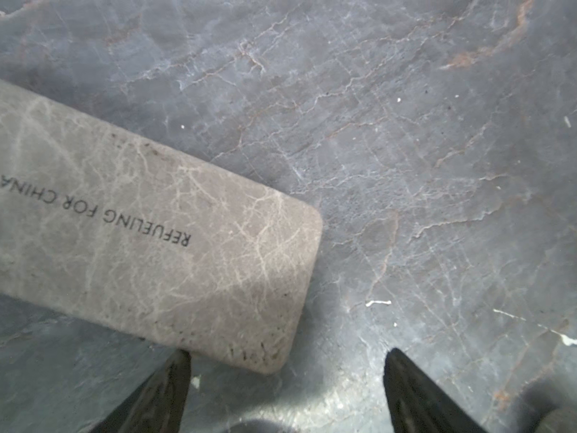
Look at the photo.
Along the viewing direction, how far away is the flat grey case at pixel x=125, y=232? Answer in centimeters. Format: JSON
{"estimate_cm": 9.1}
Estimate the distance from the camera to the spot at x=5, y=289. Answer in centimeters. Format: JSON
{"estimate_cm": 8.2}
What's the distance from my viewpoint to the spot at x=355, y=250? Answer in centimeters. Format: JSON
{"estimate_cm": 13.9}
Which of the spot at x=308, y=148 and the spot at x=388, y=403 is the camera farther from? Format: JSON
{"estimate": "spot at x=308, y=148"}
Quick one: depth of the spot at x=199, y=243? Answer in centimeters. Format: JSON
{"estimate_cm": 9.4}
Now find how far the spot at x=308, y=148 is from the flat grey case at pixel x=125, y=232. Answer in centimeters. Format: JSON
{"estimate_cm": 10.1}
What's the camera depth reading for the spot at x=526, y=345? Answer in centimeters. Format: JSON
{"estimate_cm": 14.8}
